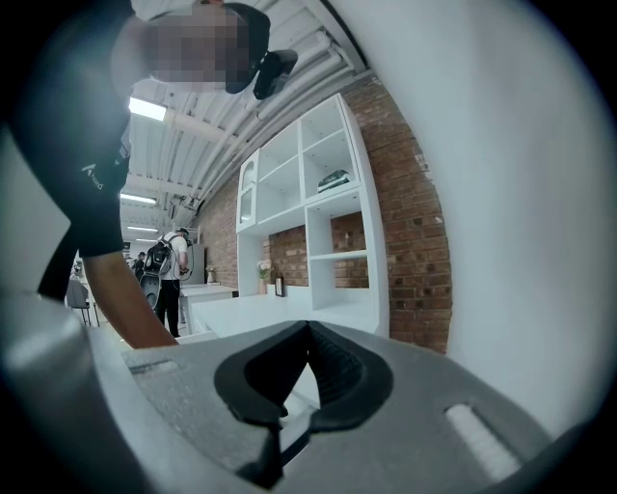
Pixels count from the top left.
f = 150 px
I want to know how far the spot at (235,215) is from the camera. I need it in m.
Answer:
around 1.969 metres
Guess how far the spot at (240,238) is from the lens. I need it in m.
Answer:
around 1.159 metres
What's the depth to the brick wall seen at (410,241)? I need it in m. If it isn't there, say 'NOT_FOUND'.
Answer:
around 0.678 metres
